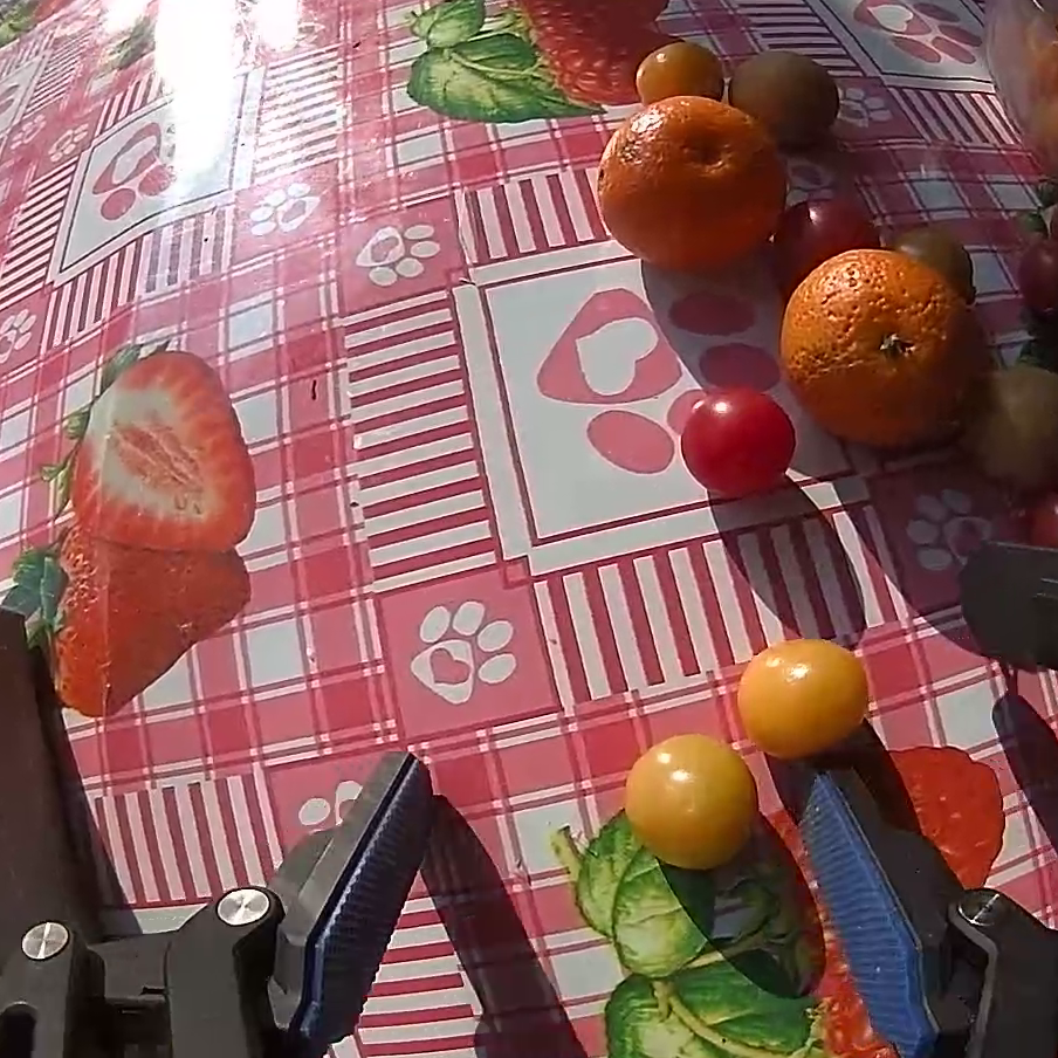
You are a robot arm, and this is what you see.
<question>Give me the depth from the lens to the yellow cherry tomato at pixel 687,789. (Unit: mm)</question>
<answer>about 107 mm</answer>
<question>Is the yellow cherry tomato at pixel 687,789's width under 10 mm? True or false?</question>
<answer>false</answer>
